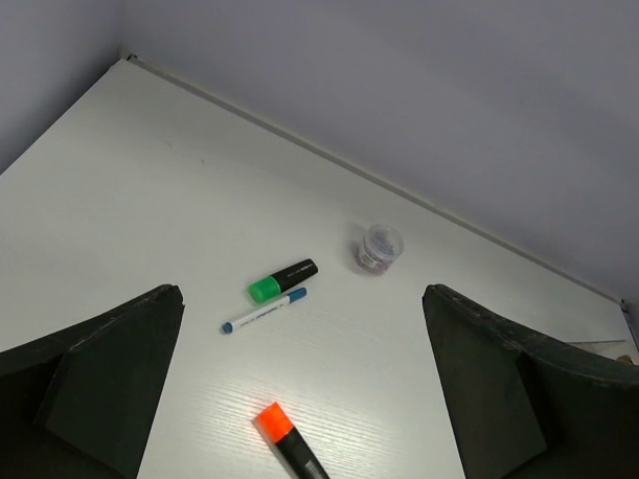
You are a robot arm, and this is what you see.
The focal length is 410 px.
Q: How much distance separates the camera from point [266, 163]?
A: Roughly 64.4 centimeters.
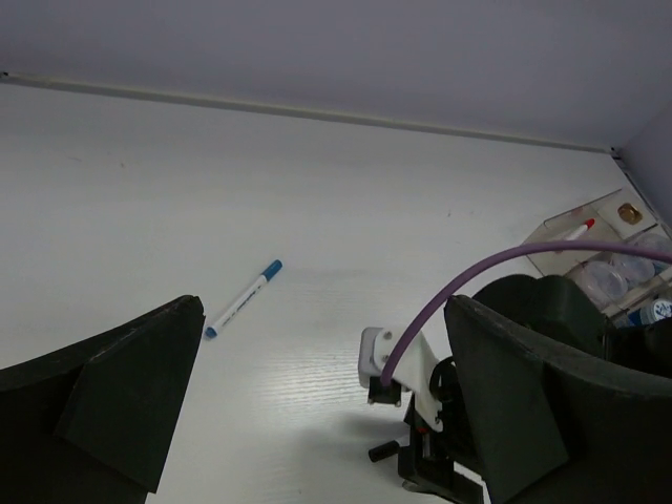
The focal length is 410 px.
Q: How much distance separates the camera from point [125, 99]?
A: Roughly 59.5 centimeters.
